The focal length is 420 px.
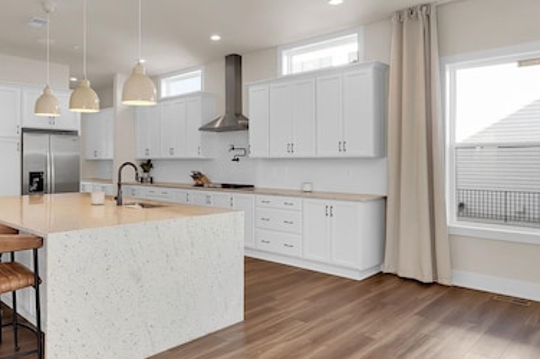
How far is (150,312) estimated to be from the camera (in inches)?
108

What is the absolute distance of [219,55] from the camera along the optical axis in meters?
6.39

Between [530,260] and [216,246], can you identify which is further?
[530,260]

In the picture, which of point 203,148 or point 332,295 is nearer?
point 332,295

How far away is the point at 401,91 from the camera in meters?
4.84

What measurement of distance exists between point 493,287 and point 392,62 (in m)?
2.49

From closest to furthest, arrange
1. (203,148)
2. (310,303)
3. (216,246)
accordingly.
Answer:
(216,246) → (310,303) → (203,148)

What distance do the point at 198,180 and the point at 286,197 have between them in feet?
6.41

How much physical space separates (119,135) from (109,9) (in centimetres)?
377

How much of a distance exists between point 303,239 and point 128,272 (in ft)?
9.32

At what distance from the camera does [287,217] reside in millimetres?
5283

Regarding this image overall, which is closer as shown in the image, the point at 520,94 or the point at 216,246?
the point at 216,246

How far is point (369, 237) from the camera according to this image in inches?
192

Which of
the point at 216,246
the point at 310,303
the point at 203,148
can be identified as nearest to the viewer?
the point at 216,246

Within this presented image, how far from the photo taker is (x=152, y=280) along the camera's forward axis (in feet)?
9.05

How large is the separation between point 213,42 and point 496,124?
3.47 metres

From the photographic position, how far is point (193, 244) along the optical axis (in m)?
3.01

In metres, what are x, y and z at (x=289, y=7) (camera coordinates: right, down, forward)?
(0.19, -1.83, 4.49)

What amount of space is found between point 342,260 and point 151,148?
165 inches

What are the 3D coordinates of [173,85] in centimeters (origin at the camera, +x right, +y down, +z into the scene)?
(-182, -175, 760)

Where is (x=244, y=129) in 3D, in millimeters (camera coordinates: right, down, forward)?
(-410, -763, 6444)

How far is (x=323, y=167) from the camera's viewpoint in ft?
18.8

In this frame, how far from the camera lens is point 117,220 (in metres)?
2.69
